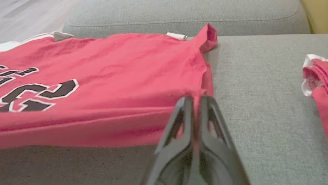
- The spot at (50, 122) is it farther from camera than the spot at (87, 19)?
= No
- From the camera, how far is the spot at (69, 0)? Report lengths in centimetres. Just the number.
= 184.0
- What depth would a depth sensor at the camera report for the spot at (307, 138)? Report lengths in centimetres. Just the number.
= 20.8
- How far away does the spot at (197, 61) sit from the point where this was shot? Report lengths in centimetres. Just the number.
= 26.9
- What is the depth value of the spot at (158, 103)? Report lengths in centimetres. Just the number.
= 21.3
- need distance the spot at (23, 29) to the spot at (50, 122)
Report lengths in centimetres. Just the number.
= 153.9
- Checking: how far is the spot at (23, 29) from my camera right now? Report lengths in centimetres. Just the number.
= 152.9
